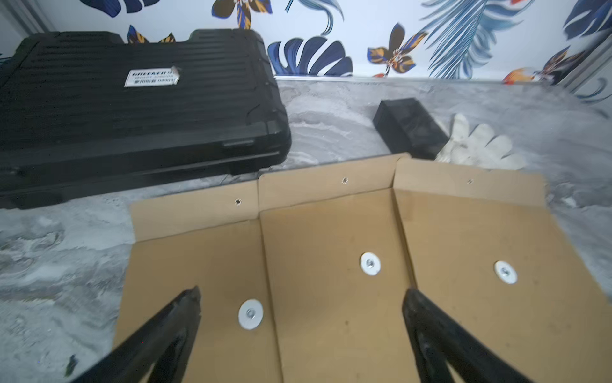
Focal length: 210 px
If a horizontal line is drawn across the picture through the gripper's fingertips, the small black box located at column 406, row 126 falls above it.
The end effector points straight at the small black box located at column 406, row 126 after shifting 16.9 cm right and 0.6 cm up.
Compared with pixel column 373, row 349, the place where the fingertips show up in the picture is higher.
